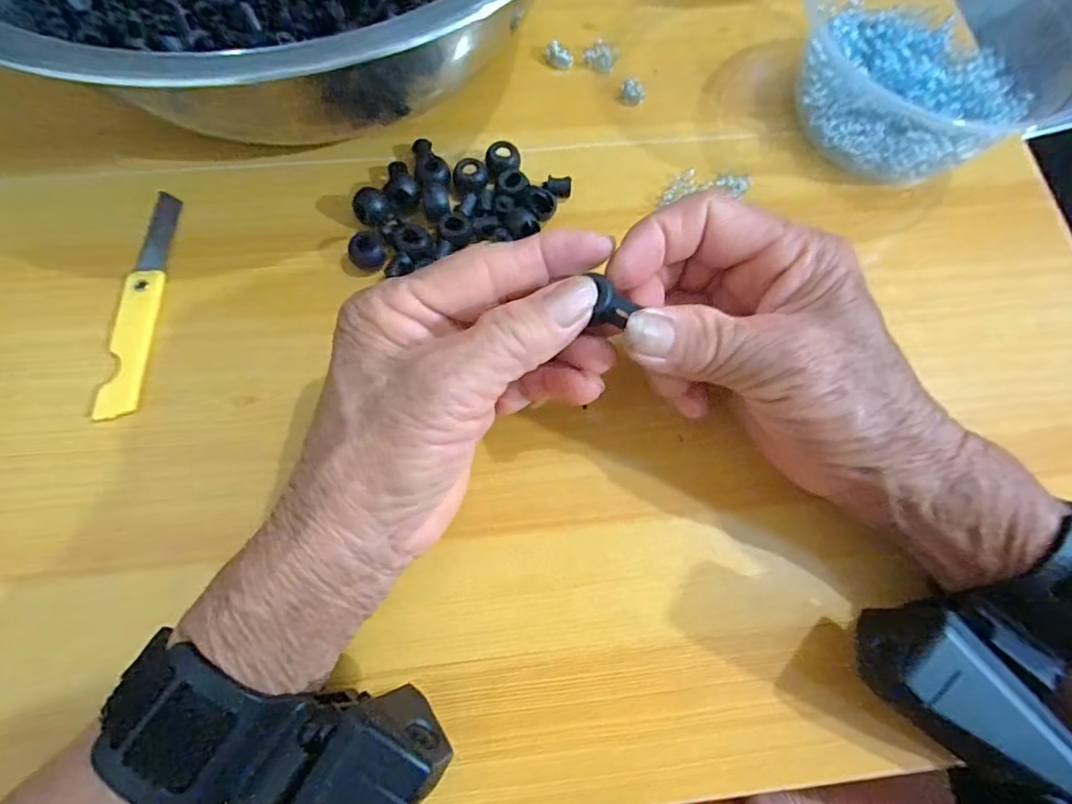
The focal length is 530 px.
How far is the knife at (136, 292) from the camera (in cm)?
24.2
